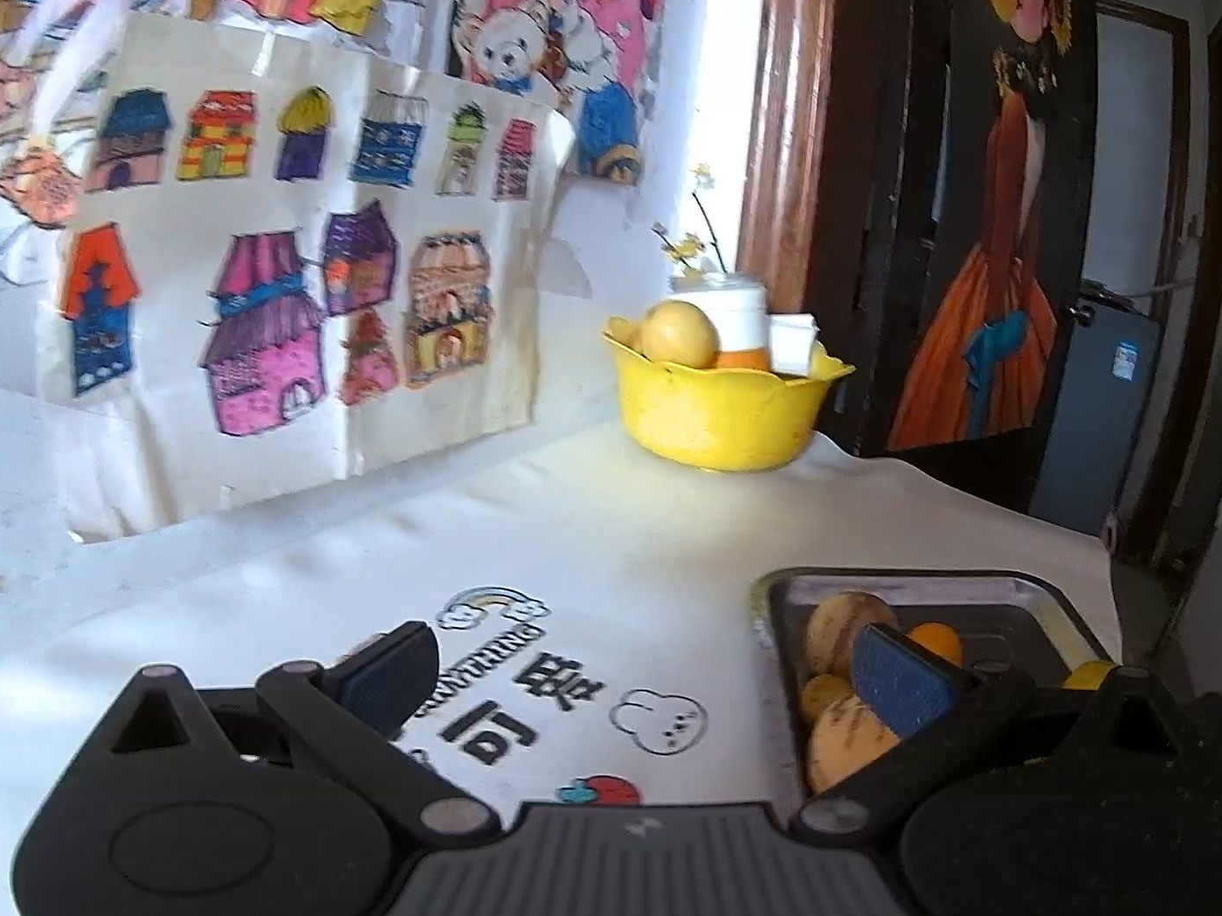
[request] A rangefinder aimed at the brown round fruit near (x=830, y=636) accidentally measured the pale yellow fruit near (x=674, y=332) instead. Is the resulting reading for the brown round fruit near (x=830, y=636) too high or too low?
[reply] Too high.
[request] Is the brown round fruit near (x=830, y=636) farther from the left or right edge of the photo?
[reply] Left.
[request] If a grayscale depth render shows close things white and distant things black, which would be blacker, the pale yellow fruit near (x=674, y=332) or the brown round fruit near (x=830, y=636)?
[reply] The pale yellow fruit.
